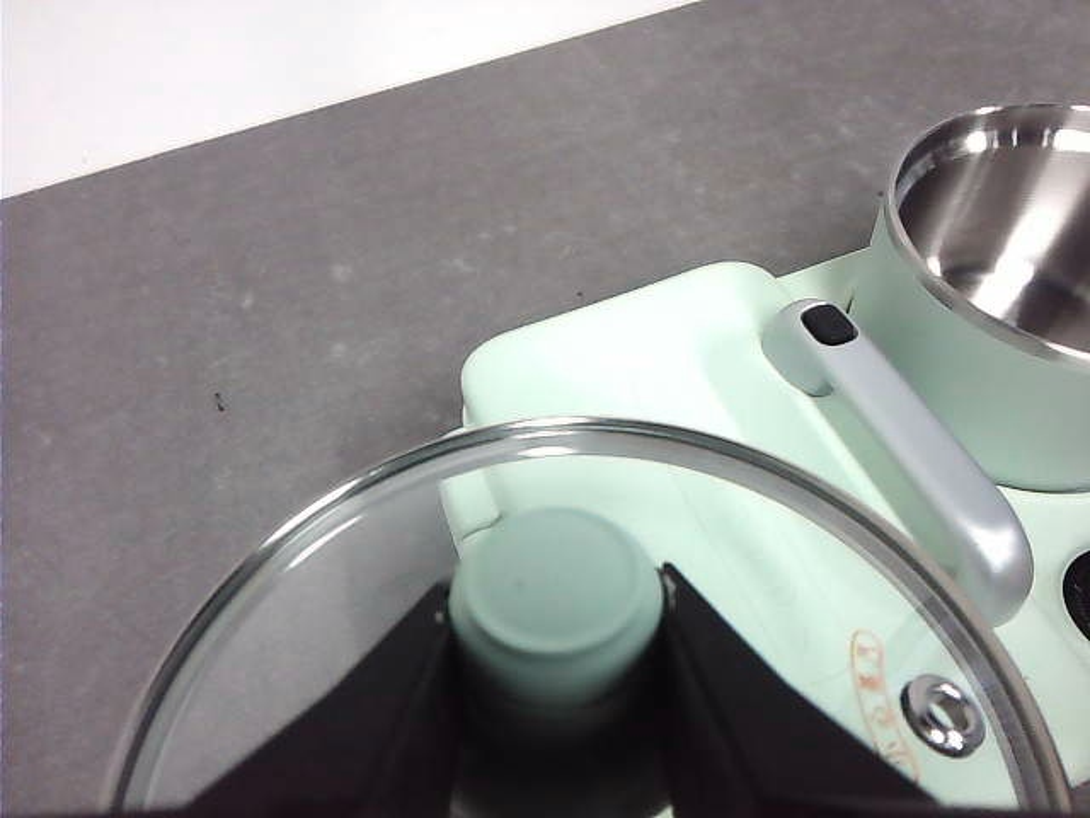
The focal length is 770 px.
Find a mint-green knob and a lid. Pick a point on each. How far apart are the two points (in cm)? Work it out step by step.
Mint-green knob: at (557, 592), depth ≈ 10.5 cm
Lid: at (849, 612), depth ≈ 15.3 cm
Offset across the image ≈ 5.9 cm
Depth offset = 15.3 − 10.5 = 4.8 cm
Distance = √(offset across the image² + depth offset²) = √(5.9² + 4.8²) = 7.6 cm
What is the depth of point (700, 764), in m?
0.083
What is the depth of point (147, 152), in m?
0.620
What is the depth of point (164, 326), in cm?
50.9
